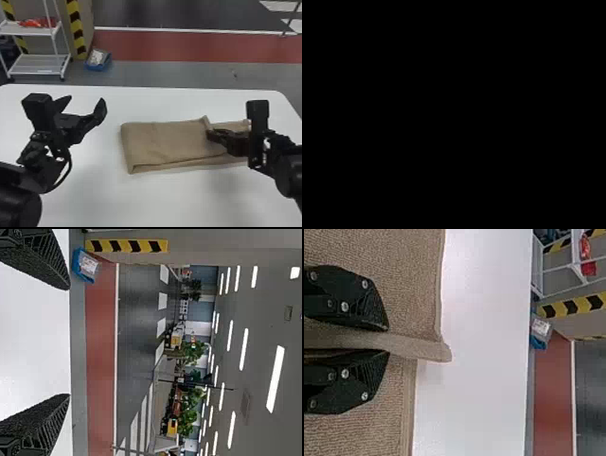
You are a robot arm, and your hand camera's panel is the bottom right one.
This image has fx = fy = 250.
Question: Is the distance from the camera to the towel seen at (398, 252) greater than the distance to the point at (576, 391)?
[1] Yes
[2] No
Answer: 2

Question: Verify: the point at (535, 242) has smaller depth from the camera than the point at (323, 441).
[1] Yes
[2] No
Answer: 2

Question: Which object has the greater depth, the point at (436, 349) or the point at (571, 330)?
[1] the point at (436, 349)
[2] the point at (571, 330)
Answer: 2

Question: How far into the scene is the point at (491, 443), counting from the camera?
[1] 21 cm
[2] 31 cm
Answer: 2

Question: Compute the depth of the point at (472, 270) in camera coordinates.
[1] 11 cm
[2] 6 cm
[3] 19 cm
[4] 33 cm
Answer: 4

